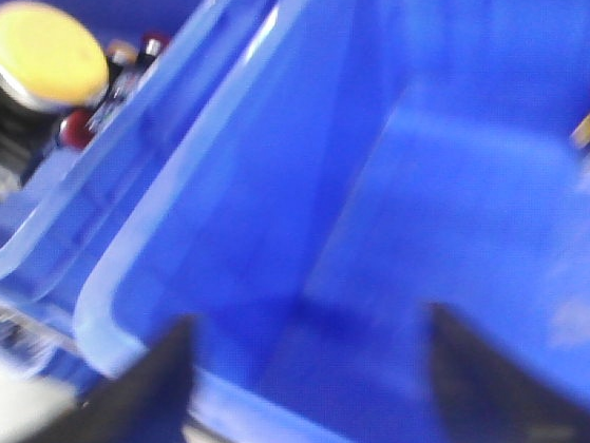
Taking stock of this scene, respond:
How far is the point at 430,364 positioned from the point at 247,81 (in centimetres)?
16.5

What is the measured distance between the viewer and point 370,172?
1.262 ft

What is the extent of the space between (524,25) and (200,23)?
0.210 m

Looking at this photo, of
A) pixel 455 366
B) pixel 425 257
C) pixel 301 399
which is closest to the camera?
pixel 455 366

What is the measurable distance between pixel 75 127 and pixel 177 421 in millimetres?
423

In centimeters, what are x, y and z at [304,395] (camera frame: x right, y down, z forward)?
(0.6, 10.5, 31.7)

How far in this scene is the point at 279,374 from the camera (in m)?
0.325

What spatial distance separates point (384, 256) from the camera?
0.348 m

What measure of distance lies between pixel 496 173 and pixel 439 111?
7.1 centimetres

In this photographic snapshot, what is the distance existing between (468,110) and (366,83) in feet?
0.285

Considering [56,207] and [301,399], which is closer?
[56,207]

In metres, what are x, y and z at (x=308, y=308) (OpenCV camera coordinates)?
(0.009, 0.057, 0.343)

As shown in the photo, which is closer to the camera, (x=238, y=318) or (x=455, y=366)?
(x=455, y=366)

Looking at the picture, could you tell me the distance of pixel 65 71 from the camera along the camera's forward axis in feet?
0.551

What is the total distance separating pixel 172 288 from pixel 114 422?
0.431ft

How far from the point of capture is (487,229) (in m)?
0.337

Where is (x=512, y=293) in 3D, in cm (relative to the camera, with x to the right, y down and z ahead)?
(13.1, 4.3, 31.1)

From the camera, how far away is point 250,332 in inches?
11.65

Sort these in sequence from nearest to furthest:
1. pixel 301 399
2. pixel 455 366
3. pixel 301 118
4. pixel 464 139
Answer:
pixel 455 366
pixel 301 118
pixel 301 399
pixel 464 139

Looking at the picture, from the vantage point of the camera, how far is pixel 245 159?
249 mm

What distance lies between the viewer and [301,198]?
31.3 centimetres

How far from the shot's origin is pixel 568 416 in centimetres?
7.7
